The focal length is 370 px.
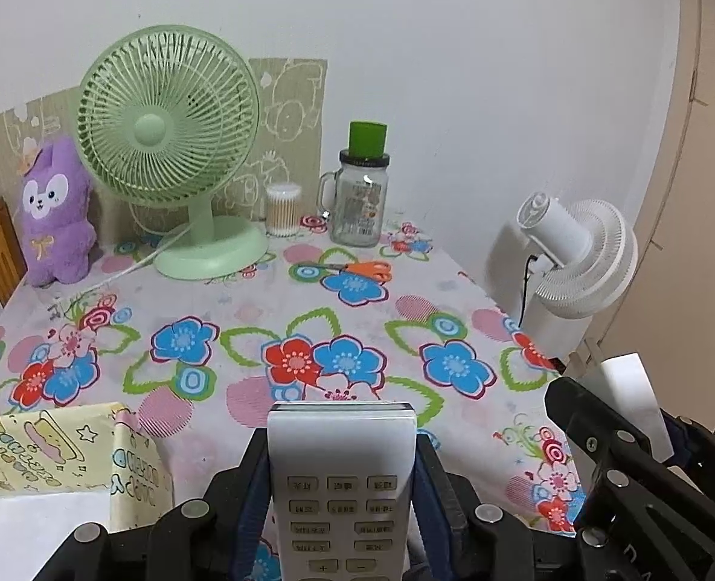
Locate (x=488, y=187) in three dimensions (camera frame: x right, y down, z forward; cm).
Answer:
(28.8, -23.4, 76.8)

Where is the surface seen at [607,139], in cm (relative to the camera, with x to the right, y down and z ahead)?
(68.5, -44.3, 79.7)

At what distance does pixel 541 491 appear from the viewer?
0.822 ft

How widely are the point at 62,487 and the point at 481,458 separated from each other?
338 mm

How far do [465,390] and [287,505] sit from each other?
279mm

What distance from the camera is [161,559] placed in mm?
49

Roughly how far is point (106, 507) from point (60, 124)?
550mm

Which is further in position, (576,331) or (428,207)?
(576,331)

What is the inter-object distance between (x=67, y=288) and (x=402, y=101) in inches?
24.48

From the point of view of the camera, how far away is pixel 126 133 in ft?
0.99

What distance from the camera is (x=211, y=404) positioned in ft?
0.97

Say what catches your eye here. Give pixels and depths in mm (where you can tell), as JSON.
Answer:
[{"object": "green fan", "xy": [172, 151], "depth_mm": 329}, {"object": "white block", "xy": [38, 550]}, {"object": "green lid", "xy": [368, 139], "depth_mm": 485}, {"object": "cotton swab tub", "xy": [283, 208], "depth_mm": 556}, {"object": "yellow patterned box", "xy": [32, 466], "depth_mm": 161}, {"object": "flowered table", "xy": [226, 308], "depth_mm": 413}]

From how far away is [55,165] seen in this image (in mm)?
390

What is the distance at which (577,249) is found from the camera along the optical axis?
0.68 m

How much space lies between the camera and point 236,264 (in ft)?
1.58

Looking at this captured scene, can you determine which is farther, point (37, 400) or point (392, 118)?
point (392, 118)

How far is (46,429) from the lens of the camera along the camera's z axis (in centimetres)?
15.6

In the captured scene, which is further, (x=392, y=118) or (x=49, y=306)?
(x=392, y=118)
